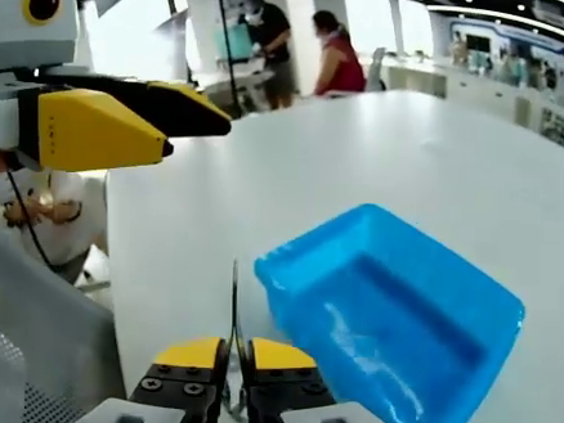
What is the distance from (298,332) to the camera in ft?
0.548

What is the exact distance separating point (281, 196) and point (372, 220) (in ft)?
0.509

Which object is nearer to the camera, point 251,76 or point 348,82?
point 348,82

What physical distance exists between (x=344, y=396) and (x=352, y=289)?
3.76 inches

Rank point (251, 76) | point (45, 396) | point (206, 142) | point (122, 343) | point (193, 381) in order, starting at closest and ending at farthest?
point (193, 381) < point (45, 396) < point (122, 343) < point (206, 142) < point (251, 76)

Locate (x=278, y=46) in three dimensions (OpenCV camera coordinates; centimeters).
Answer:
(2.6, -143.4, 208.2)

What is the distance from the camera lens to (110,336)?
18.7 cm

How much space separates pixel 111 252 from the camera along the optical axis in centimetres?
27.7

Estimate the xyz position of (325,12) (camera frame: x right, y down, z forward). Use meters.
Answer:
(0.364, -1.356, 1.503)

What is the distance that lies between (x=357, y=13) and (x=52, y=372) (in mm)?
5429

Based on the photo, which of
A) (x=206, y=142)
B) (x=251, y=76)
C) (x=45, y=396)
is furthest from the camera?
(x=251, y=76)

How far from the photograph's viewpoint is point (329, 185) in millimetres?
373

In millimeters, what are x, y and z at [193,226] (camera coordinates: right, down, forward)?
(-105, 19, 314)

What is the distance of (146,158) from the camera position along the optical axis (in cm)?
8.3

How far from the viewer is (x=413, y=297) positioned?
0.200 metres

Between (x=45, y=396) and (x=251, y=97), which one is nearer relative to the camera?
(x=45, y=396)

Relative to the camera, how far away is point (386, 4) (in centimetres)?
395.1

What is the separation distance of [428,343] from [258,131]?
0.554 m

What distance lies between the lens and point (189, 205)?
1.175ft

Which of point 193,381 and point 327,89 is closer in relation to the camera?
point 193,381

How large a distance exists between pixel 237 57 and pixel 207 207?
1758 mm

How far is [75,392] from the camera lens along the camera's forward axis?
0.122 m

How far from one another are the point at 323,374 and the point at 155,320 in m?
0.143
